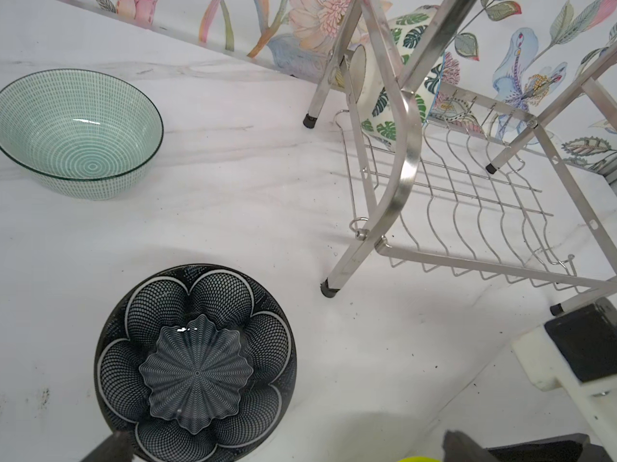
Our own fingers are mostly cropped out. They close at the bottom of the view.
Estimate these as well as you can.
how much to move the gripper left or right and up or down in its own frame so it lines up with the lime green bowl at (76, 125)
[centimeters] Move the gripper 17.9cm left and 6.6cm up.
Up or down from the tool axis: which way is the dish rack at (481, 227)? You'd move down.
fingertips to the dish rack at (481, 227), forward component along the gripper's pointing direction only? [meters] Still 0.351m.
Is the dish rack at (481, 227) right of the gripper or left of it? Pretty sure it's right.
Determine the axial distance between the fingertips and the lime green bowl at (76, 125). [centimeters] Looks like 24.4cm.
